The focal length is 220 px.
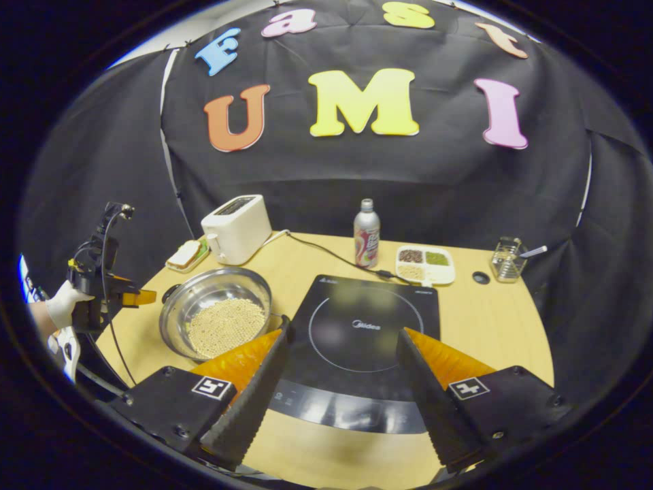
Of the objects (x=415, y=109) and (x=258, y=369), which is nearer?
(x=258, y=369)

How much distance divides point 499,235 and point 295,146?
85.0 cm

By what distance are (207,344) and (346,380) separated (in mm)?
283

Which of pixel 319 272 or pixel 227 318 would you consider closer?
pixel 227 318

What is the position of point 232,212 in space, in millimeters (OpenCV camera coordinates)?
(-302, -118, 653)

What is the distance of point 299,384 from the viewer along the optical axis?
272mm

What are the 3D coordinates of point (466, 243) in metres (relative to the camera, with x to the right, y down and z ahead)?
(0.532, -0.007, 0.710)

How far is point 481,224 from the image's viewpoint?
2.123 ft

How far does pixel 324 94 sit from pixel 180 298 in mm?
804

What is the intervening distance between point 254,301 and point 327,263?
259mm

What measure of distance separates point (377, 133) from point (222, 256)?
666 mm

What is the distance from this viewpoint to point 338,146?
2.222 feet

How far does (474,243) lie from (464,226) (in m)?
0.097

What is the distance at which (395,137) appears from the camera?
0.607 meters

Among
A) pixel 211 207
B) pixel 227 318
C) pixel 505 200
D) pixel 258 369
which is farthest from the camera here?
pixel 211 207

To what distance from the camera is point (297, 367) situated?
30.5 centimetres

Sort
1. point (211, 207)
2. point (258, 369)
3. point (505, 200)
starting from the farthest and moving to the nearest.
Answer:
point (211, 207), point (505, 200), point (258, 369)

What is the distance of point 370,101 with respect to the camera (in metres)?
0.565

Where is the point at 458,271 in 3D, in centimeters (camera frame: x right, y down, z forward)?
(36.9, 8.4, 52.8)

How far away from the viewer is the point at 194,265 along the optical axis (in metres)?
0.654

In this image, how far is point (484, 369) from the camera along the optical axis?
69 millimetres

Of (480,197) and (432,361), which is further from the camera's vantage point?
(480,197)

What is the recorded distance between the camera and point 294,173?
773 millimetres
